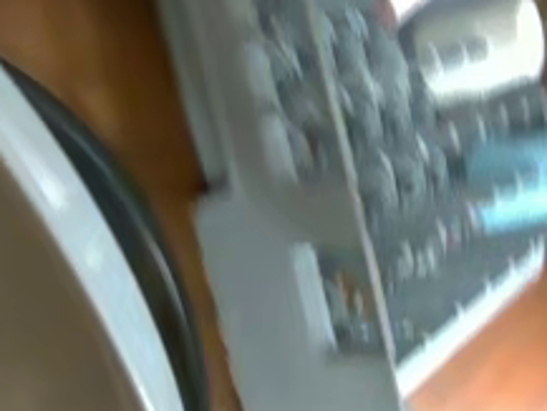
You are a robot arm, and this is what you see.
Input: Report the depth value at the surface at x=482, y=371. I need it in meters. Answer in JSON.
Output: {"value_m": 0.764}
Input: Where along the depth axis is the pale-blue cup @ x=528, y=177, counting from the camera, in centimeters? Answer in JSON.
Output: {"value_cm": 71.1}
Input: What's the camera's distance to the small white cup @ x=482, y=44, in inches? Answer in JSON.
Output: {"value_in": 25.8}
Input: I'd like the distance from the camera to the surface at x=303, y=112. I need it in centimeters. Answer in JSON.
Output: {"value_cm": 42.3}
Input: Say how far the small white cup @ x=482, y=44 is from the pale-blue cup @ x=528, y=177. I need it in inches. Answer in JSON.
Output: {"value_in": 5.0}
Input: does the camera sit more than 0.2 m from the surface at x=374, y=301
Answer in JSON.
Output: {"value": true}
